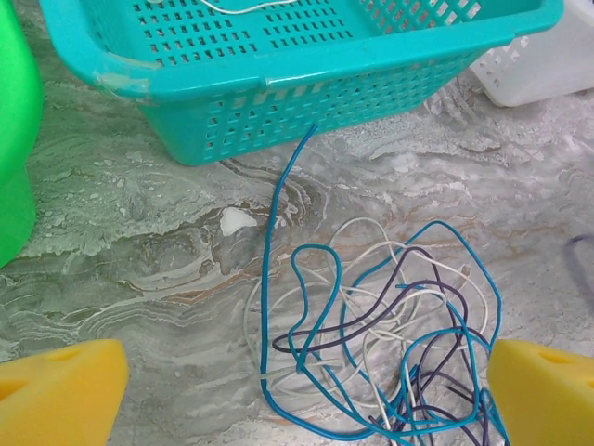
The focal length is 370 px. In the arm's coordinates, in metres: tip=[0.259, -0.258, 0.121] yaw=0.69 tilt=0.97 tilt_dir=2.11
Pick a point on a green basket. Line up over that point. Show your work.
Green basket: pixel (21, 95)
Spot straight below the gripper: (263, 391)
Gap right in the image ≈ -0.094 m
Gap up in the image ≈ 0.079 m
Image right, in the arm's axes = (cos(yaw), sin(yaw)) = (cos(0.69), sin(0.69)) = (0.771, 0.637)
Image up, in the arm's axes = (-sin(yaw), cos(yaw)) = (-0.637, 0.771)
Move = gap right × image right + gap up × image up = -0.094 × (0.771, 0.637) + 0.079 × (-0.637, 0.771) = (-0.123, 0.001) m
Goal = tip + move = (0.259, -0.258) + (-0.123, 0.001) = (0.136, -0.257) m
Distance to move = √((-0.123)² + 0.001²) = 0.123 m
Lined up to begin with (within 0.02 m)? 0.123 ≥ 0.02, so no
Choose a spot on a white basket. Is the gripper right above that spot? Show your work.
White basket: pixel (549, 64)
Spot straight below the gripper: (263, 391)
Gap right in the image ≈ 0.184 m
Gap up in the image ≈ 0.207 m
Image right, in the arm's axes = (cos(yaw), sin(yaw)) = (cos(0.69), sin(0.69)) = (0.771, 0.637)
Image up, in the arm's axes = (-sin(yaw), cos(yaw)) = (-0.637, 0.771)
Move = gap right × image right + gap up × image up = 0.184 × (0.771, 0.637) + 0.207 × (-0.637, 0.771) = (0.010, 0.277) m
Goal = tip + move = (0.259, -0.258) + (0.010, 0.277) = (0.269, 0.019) m
Distance to move = √(0.010² + 0.277²) = 0.277 m
Lined up (within 0.02 m)? 0.277 ≥ 0.02, so no
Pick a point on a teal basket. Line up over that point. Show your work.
Teal basket: pixel (225, 85)
Spot straight below the gripper: (263, 391)
Gap right in the image ≈ -0.030 m
Gap up in the image ≈ 0.091 m
Image right, in the arm's axes = (cos(yaw), sin(yaw)) = (cos(0.69), sin(0.69)) = (0.771, 0.637)
Image up, in the arm's axes = (-sin(yaw), cos(yaw)) = (-0.637, 0.771)
Move = gap right × image right + gap up × image up = -0.030 × (0.771, 0.637) + 0.091 × (-0.637, 0.771) = (-0.081, 0.051) m
Goal = tip + move = (0.259, -0.258) + (-0.081, 0.051) = (0.178, -0.207) m
Distance to move = √((-0.081)² + 0.051²) = 0.096 m
Lined up to begin with (within 0.02 m)? 0.096 ≥ 0.02, so no
